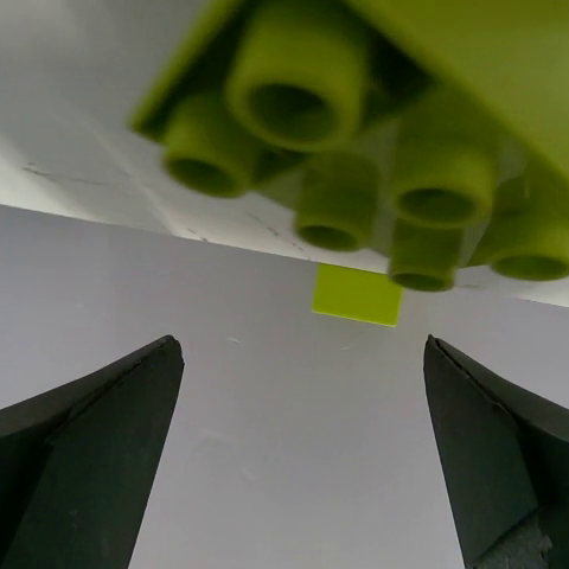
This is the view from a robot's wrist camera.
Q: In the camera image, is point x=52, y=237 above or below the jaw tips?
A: Above.
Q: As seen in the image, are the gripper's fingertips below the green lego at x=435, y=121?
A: Yes.
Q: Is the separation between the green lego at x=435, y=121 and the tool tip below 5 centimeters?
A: No.
